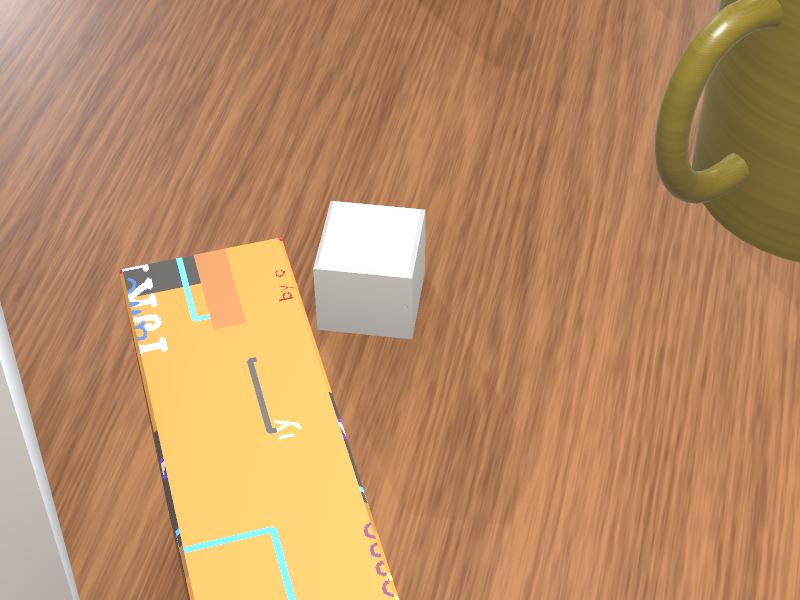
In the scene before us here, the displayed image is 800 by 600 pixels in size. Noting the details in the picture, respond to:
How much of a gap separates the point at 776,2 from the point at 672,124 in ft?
0.146

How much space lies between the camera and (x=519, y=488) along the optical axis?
16.84 inches

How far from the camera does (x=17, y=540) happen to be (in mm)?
302

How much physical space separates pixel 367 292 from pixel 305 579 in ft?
0.541

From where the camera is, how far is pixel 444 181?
1.689ft

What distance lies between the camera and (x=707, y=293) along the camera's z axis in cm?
47.8

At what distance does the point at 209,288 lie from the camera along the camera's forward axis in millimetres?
351

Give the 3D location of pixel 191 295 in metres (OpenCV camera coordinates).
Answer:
(-0.048, -0.001, 0.350)

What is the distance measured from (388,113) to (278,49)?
5.5 cm

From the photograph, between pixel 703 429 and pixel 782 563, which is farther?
pixel 703 429

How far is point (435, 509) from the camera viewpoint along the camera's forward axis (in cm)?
42.3

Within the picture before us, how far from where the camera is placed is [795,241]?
48.2 centimetres

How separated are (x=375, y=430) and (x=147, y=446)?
0.216ft

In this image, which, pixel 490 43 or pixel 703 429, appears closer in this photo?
pixel 703 429

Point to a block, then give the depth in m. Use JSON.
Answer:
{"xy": [370, 269], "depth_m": 0.446}

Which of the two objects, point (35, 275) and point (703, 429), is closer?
point (703, 429)

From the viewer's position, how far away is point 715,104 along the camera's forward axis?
48.0 centimetres

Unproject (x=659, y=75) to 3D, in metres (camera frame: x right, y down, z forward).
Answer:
(0.094, -0.082, 0.553)
